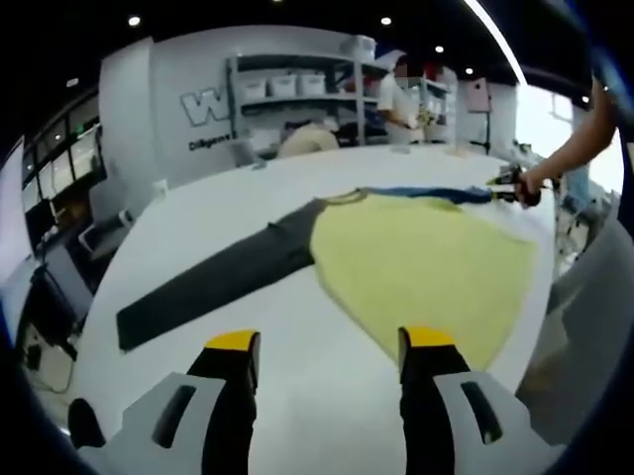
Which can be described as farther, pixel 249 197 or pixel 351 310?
pixel 249 197

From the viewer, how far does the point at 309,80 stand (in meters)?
1.851

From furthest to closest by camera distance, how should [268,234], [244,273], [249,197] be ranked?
[249,197] > [268,234] > [244,273]

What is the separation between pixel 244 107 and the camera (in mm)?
2079

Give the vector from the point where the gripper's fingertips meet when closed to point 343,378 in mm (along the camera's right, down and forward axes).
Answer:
(21, 70, 27)

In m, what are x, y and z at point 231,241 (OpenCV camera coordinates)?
(-0.163, 0.007, 0.355)

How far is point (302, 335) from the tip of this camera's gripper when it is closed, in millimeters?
84

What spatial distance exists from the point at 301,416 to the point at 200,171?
2.753m

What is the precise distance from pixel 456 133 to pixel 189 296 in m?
5.519

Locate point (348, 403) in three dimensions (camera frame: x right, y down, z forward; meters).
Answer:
(0.021, 0.133, 0.130)

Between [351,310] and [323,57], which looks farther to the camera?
[323,57]

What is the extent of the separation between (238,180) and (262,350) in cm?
70.8

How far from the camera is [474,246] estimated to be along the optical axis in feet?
0.934

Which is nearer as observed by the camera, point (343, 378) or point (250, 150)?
point (343, 378)

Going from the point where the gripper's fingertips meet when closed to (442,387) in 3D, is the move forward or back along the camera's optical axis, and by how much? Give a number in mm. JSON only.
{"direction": "back", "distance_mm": 74}

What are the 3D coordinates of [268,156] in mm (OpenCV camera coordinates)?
(-563, -861, 2074)

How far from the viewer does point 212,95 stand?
1.863 metres

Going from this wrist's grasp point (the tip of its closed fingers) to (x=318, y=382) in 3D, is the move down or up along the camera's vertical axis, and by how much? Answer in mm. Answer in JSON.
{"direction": "down", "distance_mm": 72}

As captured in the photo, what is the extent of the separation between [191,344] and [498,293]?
37.6cm

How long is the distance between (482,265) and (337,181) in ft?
1.537

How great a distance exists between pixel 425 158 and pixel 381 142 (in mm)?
2073

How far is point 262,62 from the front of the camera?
170.2cm

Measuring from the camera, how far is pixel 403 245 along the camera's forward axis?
0.305m

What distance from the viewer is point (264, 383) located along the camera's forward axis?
14.8cm

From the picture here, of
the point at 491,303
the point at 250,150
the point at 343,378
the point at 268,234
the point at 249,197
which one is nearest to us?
the point at 343,378

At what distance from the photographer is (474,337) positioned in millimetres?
157

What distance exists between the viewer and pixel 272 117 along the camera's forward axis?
238.5 centimetres
